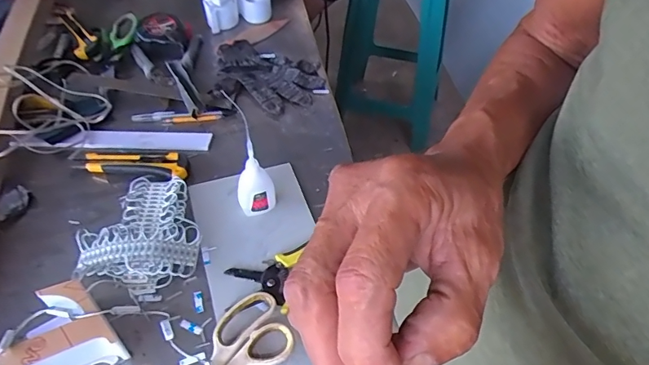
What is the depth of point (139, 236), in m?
0.528
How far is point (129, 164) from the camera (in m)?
0.612
